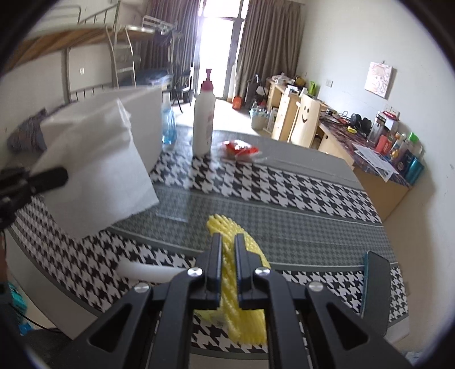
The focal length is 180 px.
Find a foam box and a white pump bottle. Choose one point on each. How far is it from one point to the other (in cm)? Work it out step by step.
Foam box: at (145, 113), depth ≈ 23.3 cm
White pump bottle: at (203, 121), depth ≈ 32.6 cm
Difference in the image plane ≈ 8.4 cm
Depth difference = 32.6 − 23.3 = 9.3 cm
Straight-line distance = √(difference in the image plane² + depth difference²) = √(8.4² + 9.3²) = 12.5 cm
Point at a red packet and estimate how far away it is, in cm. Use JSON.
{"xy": [240, 149], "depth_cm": 38.0}
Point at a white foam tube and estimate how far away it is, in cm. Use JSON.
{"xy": [148, 270], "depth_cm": 17.8}
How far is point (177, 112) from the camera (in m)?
2.58
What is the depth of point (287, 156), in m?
0.44
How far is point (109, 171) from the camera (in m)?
0.12
